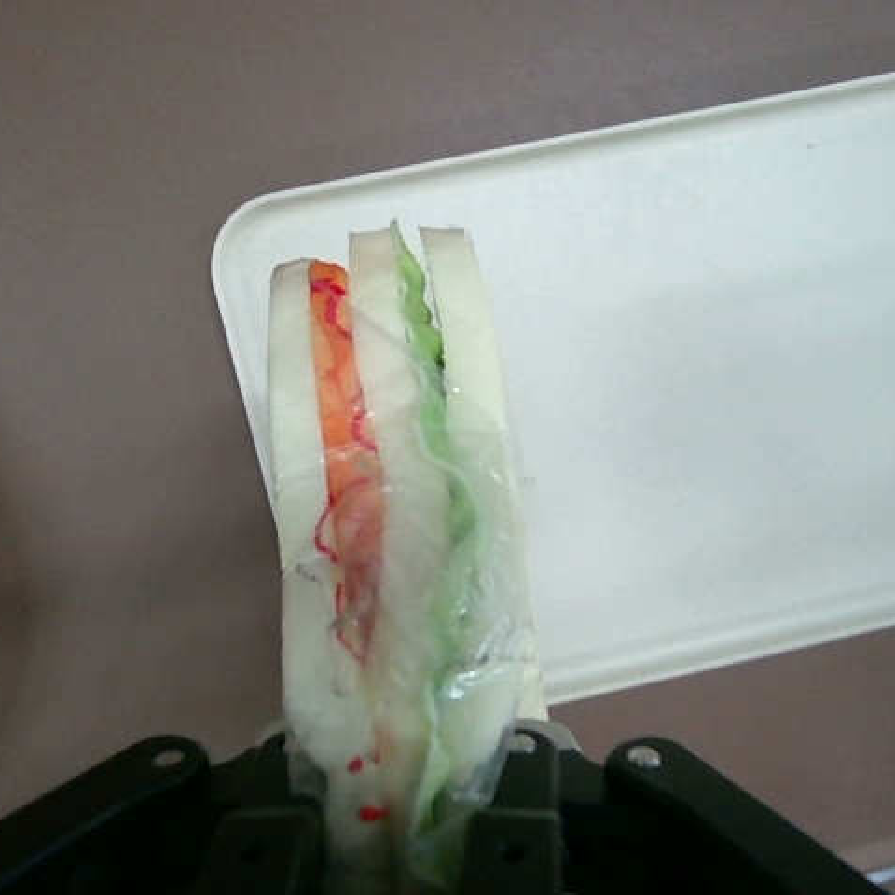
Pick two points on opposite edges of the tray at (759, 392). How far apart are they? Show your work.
True span: about 27.2 cm
Opposite edges: (603, 128), (708, 669)
Span in the image = sqrt((708 - 603)^2 + (669 - 128)^2) = 551 px
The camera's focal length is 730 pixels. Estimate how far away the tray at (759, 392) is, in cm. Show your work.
Depth = focal length * true span / span in the image = 730 * 27.2 / 551 = 36.0 cm
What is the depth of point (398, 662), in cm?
11.8
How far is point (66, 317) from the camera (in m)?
0.33
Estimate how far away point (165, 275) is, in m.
0.33
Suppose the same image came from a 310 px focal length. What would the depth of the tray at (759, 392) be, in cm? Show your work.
Depth = focal length * true span / span in the image = 310 * 27.2 / 551 = 15.3 cm
